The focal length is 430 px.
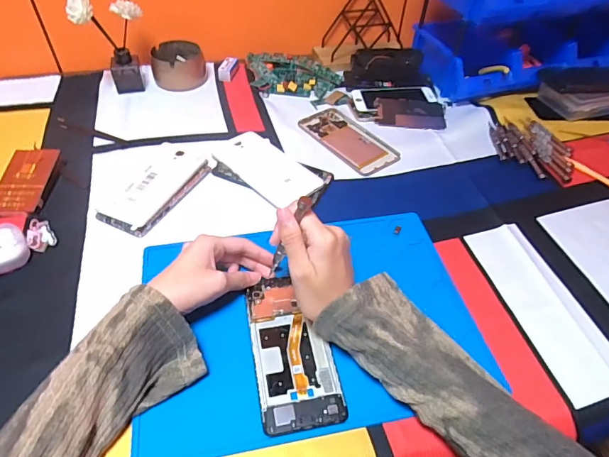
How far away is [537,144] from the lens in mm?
625

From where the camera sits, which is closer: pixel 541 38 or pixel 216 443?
pixel 216 443

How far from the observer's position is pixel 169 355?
367 mm

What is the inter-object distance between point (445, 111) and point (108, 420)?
2.021 feet

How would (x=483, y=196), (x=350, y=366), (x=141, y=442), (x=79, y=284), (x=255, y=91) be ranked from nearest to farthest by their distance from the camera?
(x=141, y=442)
(x=350, y=366)
(x=79, y=284)
(x=483, y=196)
(x=255, y=91)

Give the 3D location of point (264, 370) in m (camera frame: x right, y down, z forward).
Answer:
(-0.036, 0.126, 0.379)

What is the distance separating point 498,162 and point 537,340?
27.5 cm

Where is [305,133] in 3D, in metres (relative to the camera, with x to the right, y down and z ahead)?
(0.002, -0.141, 0.634)

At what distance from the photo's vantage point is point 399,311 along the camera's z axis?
1.335ft

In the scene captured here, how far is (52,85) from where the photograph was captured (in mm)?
711

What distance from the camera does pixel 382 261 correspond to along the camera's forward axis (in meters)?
0.479

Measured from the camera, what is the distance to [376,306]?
0.395 meters

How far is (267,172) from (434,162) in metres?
0.232

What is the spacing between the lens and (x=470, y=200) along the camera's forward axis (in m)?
0.547

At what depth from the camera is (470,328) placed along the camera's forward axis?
1.365 feet

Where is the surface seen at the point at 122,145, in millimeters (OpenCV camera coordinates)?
(-260, -118, 609)

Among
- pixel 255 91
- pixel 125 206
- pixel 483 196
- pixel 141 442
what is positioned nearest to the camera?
pixel 141 442

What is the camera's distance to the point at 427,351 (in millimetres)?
353

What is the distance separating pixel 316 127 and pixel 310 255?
33.7 cm

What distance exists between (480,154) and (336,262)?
35.9 cm

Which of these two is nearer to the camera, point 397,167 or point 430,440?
point 430,440

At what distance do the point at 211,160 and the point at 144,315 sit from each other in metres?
0.281

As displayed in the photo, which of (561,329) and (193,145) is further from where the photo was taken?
(193,145)
